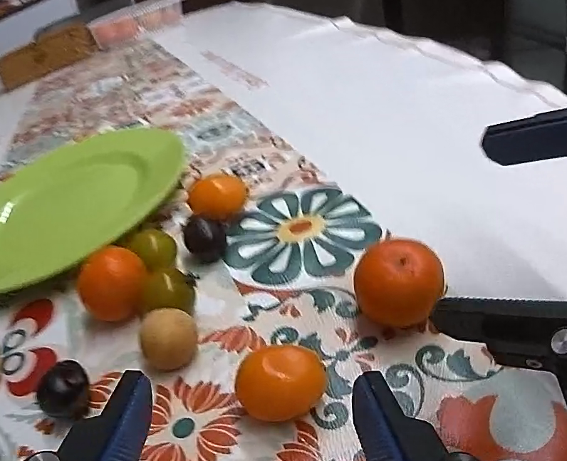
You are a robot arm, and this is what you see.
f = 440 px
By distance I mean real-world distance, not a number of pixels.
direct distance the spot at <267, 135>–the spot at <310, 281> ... 18 centimeters
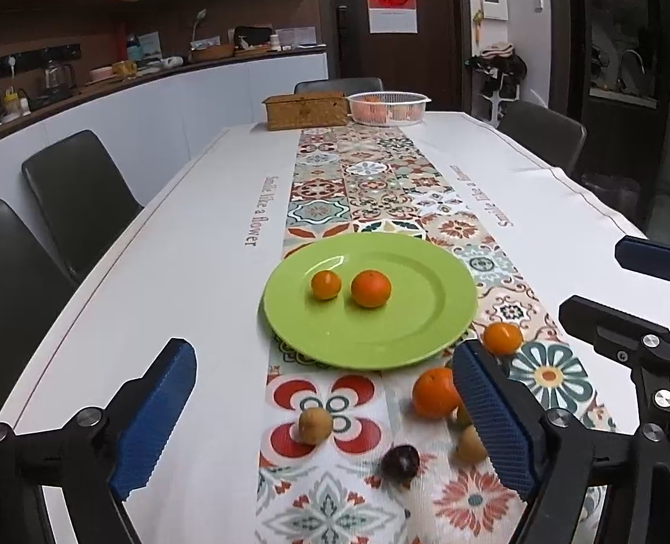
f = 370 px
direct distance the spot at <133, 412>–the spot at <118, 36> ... 253 centimeters
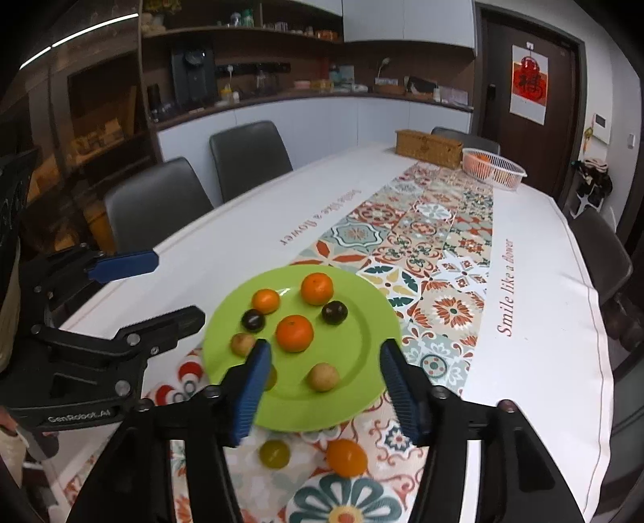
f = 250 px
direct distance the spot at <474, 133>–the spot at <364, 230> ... 174 centimeters
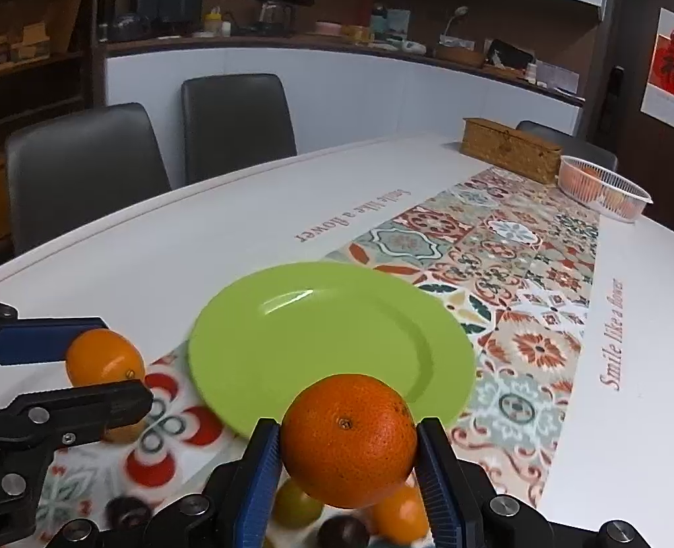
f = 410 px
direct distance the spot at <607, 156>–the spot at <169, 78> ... 131 centimeters
